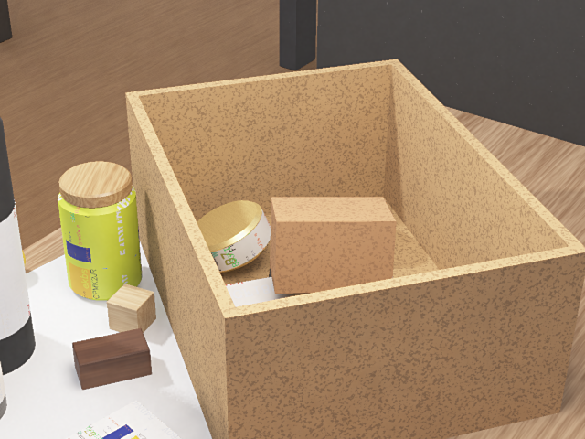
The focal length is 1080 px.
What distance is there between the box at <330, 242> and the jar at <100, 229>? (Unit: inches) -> 9.1
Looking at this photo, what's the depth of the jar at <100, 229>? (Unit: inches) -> 40.7
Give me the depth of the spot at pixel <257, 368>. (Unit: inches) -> 32.1
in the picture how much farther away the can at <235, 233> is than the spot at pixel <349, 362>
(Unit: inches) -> 9.7
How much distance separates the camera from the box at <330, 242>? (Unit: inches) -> 37.7
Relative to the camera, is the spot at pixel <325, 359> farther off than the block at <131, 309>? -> No.
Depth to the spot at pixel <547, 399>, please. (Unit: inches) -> 36.8
